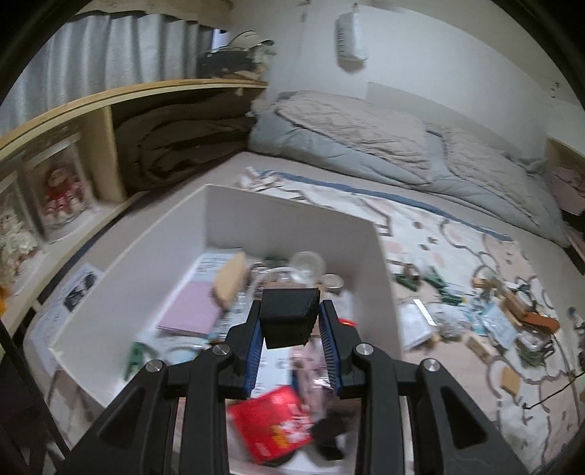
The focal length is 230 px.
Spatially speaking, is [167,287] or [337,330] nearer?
[337,330]

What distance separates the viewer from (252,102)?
2.768 ft

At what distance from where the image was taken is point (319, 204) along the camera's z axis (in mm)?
543

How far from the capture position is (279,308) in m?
0.104

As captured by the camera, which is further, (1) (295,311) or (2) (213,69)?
(2) (213,69)

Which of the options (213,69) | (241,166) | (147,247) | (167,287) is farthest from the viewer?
(213,69)

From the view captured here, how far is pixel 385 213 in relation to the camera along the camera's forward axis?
525mm

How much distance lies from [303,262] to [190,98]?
675mm

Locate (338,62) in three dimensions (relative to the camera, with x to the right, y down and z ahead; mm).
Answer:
(258, -1006, 864)

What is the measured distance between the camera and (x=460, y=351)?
247 mm

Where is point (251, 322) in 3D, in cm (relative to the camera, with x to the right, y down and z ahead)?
(-1.8, 3.2, 9.6)

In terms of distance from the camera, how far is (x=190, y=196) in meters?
0.278

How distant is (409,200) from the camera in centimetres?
58.8

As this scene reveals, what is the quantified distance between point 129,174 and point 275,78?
1.049 m

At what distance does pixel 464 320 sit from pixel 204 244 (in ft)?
1.457

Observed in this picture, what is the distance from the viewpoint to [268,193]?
542 mm

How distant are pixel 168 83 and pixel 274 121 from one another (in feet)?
1.426
